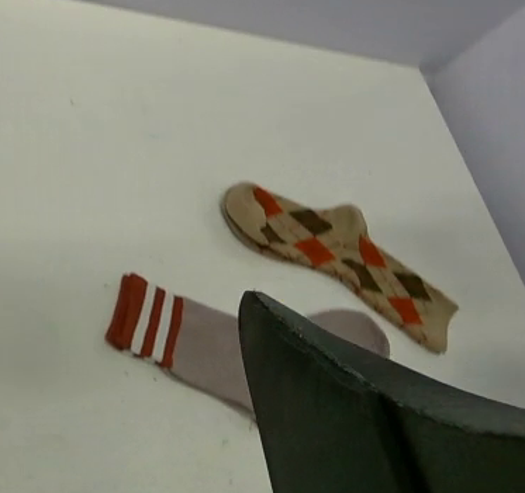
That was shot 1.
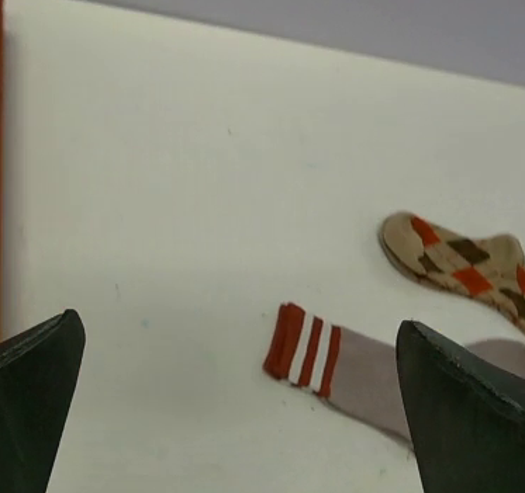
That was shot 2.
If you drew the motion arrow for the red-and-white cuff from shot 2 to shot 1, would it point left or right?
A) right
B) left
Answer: B) left
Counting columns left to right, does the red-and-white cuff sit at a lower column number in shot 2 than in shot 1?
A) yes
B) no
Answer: B) no
